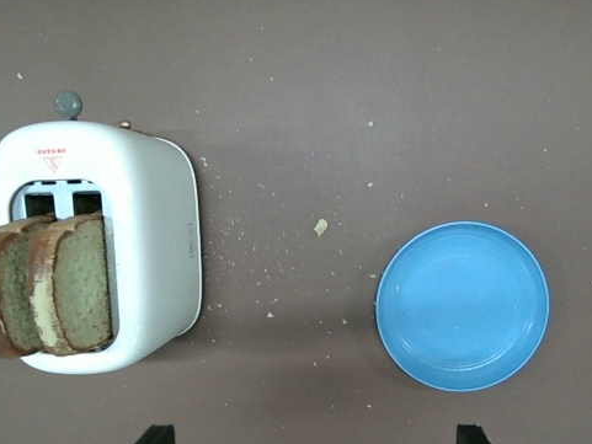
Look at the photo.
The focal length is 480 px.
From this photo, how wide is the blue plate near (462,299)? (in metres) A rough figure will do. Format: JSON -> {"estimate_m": 0.20}
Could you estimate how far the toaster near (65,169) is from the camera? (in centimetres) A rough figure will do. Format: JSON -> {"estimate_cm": 40}
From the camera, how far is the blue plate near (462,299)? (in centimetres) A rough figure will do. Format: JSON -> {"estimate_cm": 56}
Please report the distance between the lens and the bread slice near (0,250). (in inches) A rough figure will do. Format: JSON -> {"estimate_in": 14}
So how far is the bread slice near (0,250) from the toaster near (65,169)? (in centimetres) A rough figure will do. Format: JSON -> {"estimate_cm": 9}
